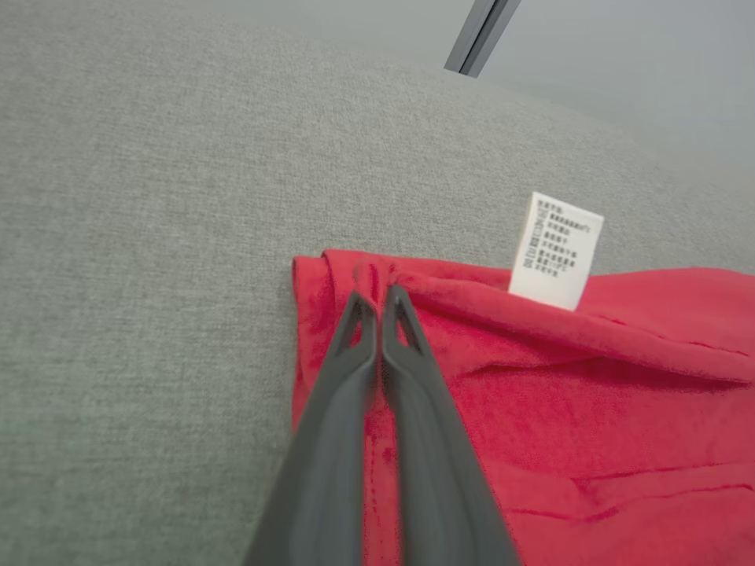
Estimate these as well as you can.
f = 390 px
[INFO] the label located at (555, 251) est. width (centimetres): 2.4
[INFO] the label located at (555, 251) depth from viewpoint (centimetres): 12.0
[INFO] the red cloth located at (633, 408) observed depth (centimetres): 15.9
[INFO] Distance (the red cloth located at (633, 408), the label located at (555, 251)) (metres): 0.089
